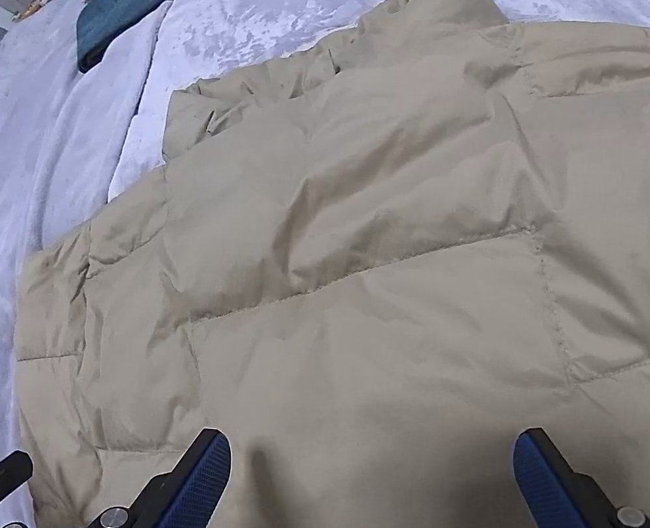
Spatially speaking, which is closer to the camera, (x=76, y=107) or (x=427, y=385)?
(x=427, y=385)

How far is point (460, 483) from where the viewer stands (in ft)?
0.386

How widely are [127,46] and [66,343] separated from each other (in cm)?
46.1

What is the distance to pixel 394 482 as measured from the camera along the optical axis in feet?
0.412

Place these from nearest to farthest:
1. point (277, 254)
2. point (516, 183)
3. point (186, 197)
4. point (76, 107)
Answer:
point (516, 183) < point (277, 254) < point (186, 197) < point (76, 107)

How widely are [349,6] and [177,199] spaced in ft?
0.841

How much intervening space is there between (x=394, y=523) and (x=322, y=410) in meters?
0.050

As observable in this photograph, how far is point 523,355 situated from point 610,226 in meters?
0.059

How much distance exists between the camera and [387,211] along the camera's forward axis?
157mm

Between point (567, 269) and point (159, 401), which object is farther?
point (159, 401)

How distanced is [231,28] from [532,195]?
396 mm

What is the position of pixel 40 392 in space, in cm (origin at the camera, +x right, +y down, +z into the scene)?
(-21.6, 8.3, 23.5)

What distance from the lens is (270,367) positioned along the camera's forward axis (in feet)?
0.520

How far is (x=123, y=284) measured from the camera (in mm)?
214

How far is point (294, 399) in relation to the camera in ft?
0.492

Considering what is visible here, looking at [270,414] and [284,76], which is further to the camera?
[284,76]

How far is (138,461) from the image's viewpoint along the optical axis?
0.605 ft

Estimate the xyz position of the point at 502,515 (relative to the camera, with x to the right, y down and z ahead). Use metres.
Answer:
(0.060, 0.085, 0.108)

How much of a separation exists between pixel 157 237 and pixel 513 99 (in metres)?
0.189

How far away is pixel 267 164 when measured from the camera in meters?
0.183

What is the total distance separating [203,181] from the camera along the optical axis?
7.66 inches

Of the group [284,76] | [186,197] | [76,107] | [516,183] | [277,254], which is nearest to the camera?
[516,183]

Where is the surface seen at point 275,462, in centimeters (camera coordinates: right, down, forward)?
(-2.1, 7.7, 14.4)
